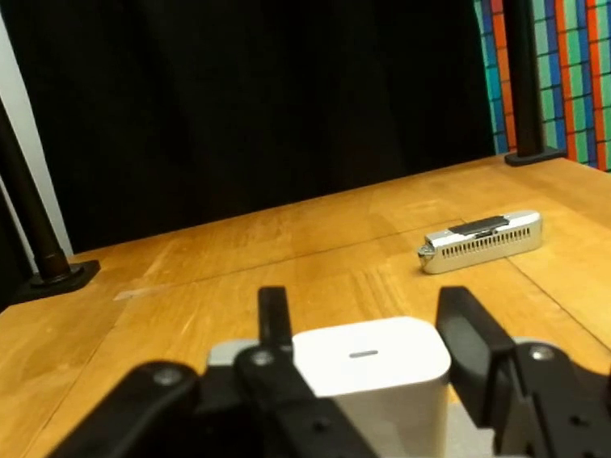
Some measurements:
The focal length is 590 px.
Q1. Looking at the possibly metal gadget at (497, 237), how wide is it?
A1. Something like 3.0 centimetres.

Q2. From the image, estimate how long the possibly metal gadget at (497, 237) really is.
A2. around 9.0 centimetres

